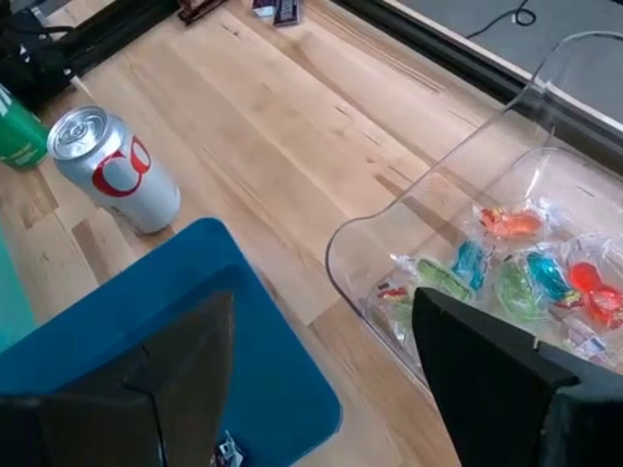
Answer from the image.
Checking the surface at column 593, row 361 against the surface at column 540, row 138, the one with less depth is the surface at column 593, row 361.
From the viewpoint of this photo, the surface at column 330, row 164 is 41.2 cm away.
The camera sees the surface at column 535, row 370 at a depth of 6.6 cm.
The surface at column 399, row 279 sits 34.4 cm from the camera.
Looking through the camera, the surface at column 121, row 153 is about 32.7 cm away.
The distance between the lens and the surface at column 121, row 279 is 32.2 cm.
